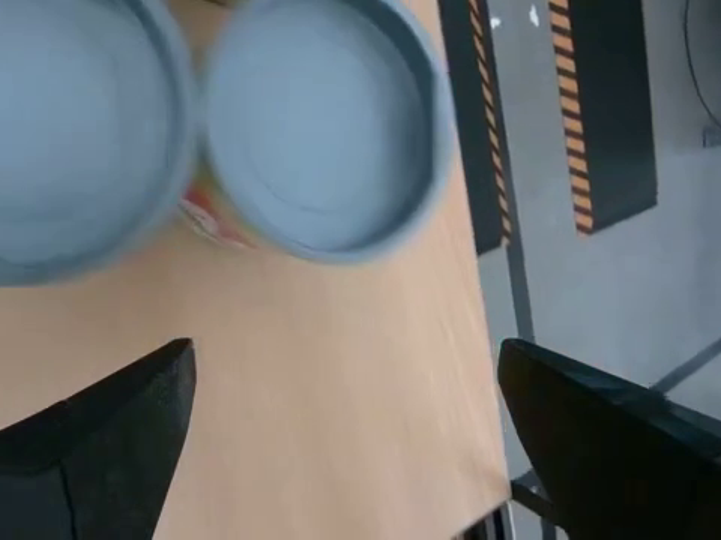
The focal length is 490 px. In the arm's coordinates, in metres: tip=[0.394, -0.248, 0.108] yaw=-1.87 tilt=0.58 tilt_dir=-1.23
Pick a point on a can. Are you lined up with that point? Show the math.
Can: pixel (328, 98)
Spot straight below the gripper: (248, 321)
Error right in the image ≈ -0.004 m
Error up in the image ≈ 0.058 m
Image right, in the arm's axes = (cos(yaw), sin(yaw)) = (cos(-1.87), sin(-1.87)) = (-0.295, -0.956)
Image up, in the arm's axes = (-sin(yaw), cos(yaw)) = (0.956, -0.295)
Move = error right * image right + error up * image up = -0.004 * (-0.295, -0.956) + 0.058 * (0.956, -0.295) = (0.057, -0.013) m
Target = tip + move = (0.394, -0.248) + (0.057, -0.013) = (0.451, -0.261) m
Length of the move = sqrt(0.057^2 + (-0.013)^2) = 0.058 m
Lined up (within 0.02 m)? 0.058 >= 0.02, so no
